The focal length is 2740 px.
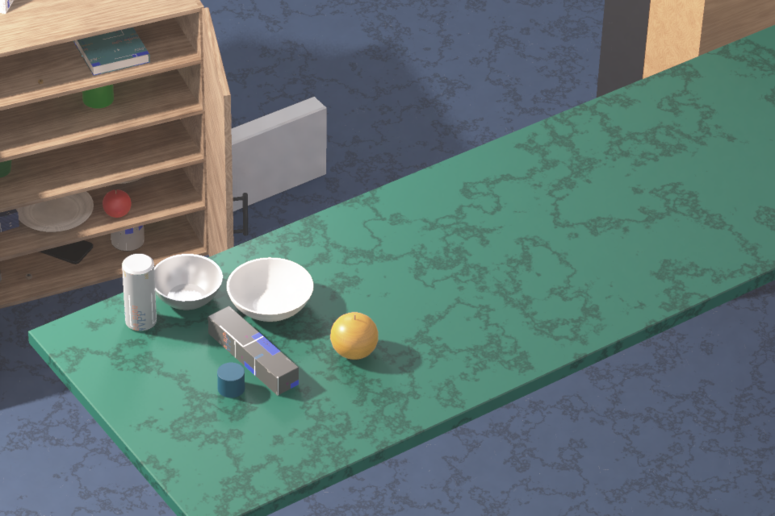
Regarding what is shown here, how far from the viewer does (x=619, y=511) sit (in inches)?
218.67

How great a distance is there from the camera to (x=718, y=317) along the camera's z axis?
601.4 centimetres

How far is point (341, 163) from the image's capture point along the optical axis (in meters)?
6.399

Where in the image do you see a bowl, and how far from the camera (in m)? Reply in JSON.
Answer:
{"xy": [270, 289], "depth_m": 4.729}

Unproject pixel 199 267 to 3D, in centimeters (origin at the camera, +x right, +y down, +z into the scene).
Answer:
(-32.4, 1.6, 473.3)

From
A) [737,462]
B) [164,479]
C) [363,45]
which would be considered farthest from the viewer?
[363,45]

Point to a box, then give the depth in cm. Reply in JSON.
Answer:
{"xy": [253, 351], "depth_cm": 455.6}

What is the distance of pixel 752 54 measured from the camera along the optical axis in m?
5.291

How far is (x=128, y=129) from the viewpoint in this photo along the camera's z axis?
5.822m

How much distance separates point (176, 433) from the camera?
4461 mm

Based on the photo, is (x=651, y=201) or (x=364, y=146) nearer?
(x=651, y=201)

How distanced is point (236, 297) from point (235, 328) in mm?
105

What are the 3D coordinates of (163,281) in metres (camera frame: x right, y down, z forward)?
(-0.385, 0.041, 4.717)

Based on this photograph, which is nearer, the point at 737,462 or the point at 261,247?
the point at 261,247

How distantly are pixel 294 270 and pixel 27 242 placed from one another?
4.480 feet

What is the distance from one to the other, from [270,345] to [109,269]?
1571mm

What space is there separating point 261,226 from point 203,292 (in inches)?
59.14

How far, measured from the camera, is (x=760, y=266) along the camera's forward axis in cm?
481.1

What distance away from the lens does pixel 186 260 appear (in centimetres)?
473.2
